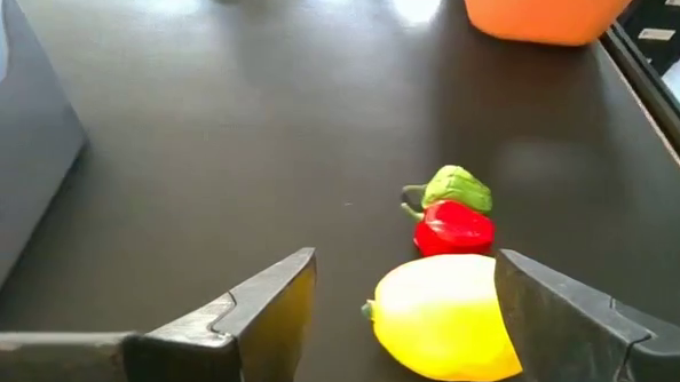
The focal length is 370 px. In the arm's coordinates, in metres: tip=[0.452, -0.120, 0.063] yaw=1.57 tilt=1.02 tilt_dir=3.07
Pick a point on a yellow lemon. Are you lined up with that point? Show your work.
Yellow lemon: at (433, 310)
Where the gripper would land if lowered vertically: (386, 318)
Gap right in the picture ~ 0.017 m
Gap up in the picture ~ 0.000 m
Picture right, in the arm's axes = (cos(yaw), sin(yaw)) = (cos(1.57), sin(1.57)) = (0.001, 1.000)
Picture up, in the arm's axes = (-sin(yaw), cos(yaw)) = (-1.000, 0.001)
Move = gap right * picture right + gap up * picture up = 0.017 * (0.001, 1.000) + 0.000 * (-1.000, 0.001) = (0.000, 0.017) m
New position = tip + move = (0.452, -0.120) + (0.000, 0.017) = (0.452, -0.103) m
Length of the move = sqrt(0.000**2 + 0.017**2) = 0.017 m
Lined up (within 0.02 m)? 0.017 < 0.02, so yes
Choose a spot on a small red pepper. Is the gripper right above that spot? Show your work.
Small red pepper: at (453, 230)
Where the gripper would land if lowered vertically: (386, 318)
Gap right in the picture ~ 0.036 m
Gap up in the picture ~ 0.048 m
Picture right, in the arm's axes = (cos(yaw), sin(yaw)) = (cos(1.57), sin(1.57)) = (0.001, 1.000)
Picture up, in the arm's axes = (-sin(yaw), cos(yaw)) = (-1.000, 0.001)
Move = gap right * picture right + gap up * picture up = 0.036 * (0.001, 1.000) + 0.048 * (-1.000, 0.001) = (-0.048, 0.036) m
New position = tip + move = (0.452, -0.120) + (-0.048, 0.036) = (0.404, -0.084) m
Length of the move = sqrt((-0.048)**2 + 0.036**2) = 0.060 m
Lined up (within 0.02 m)? 0.060 >= 0.02, so no
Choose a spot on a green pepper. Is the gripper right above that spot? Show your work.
Green pepper: at (453, 184)
Where the gripper would land if lowered vertically: (386, 318)
Gap right in the picture ~ 0.040 m
Gap up in the picture ~ 0.077 m
Picture right, in the arm's axes = (cos(yaw), sin(yaw)) = (cos(1.57), sin(1.57)) = (0.001, 1.000)
Picture up, in the arm's axes = (-sin(yaw), cos(yaw)) = (-1.000, 0.001)
Move = gap right * picture right + gap up * picture up = 0.040 * (0.001, 1.000) + 0.077 * (-1.000, 0.001) = (-0.077, 0.040) m
New position = tip + move = (0.452, -0.120) + (-0.077, 0.040) = (0.375, -0.080) m
Length of the move = sqrt((-0.077)**2 + 0.040**2) = 0.087 m
Lined up (within 0.02 m)? 0.087 >= 0.02, so no
